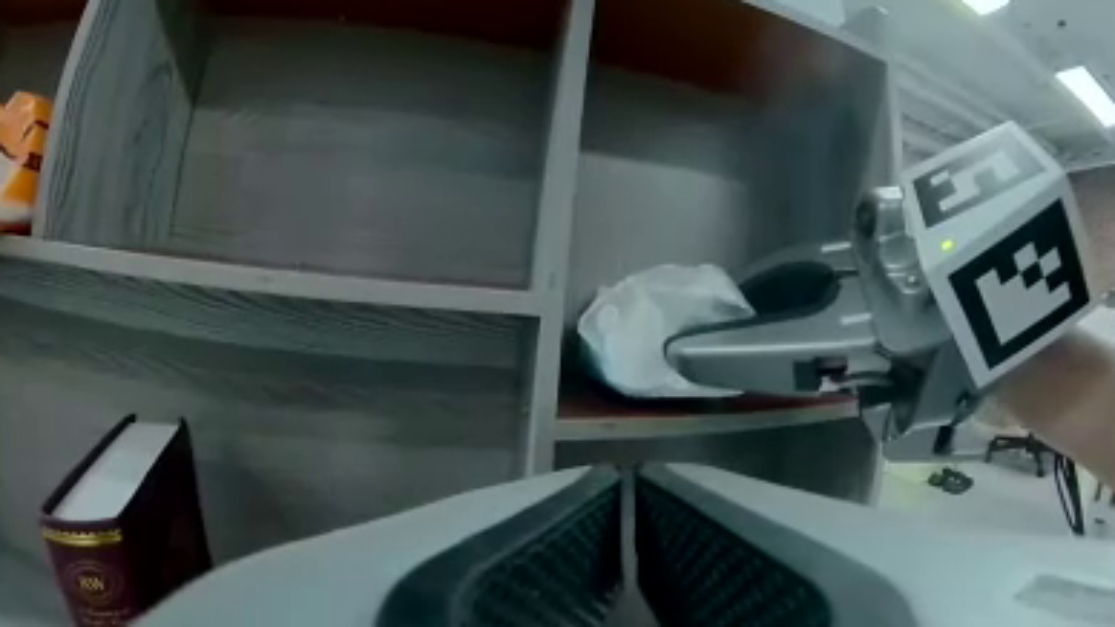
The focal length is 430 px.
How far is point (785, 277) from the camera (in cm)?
22.9
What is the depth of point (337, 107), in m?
0.304
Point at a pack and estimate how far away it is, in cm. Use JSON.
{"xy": [659, 329], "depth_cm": 22.4}
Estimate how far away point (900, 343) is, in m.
0.157
